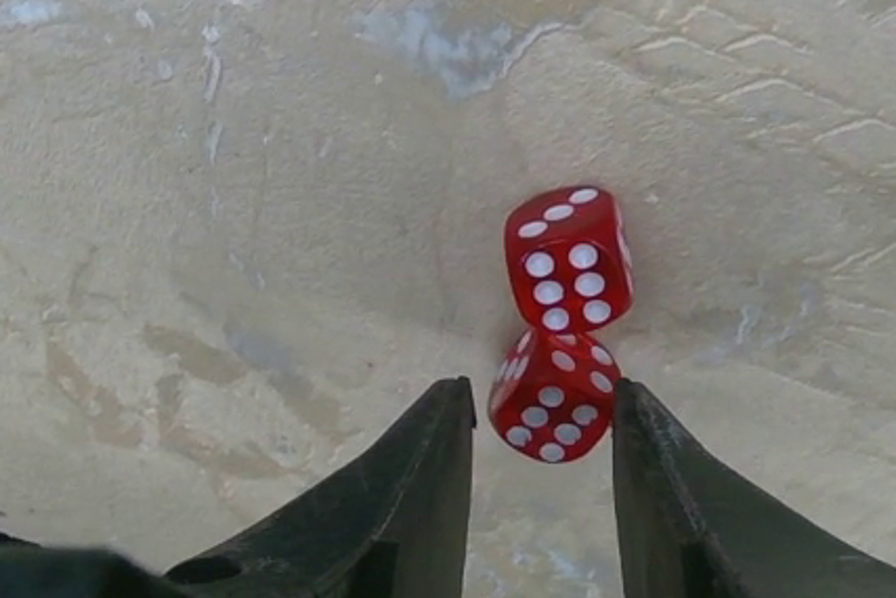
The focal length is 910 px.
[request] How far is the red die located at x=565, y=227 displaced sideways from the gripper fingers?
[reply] right by 0.2 in
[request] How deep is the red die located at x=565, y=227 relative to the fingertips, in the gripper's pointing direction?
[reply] 0.6 in
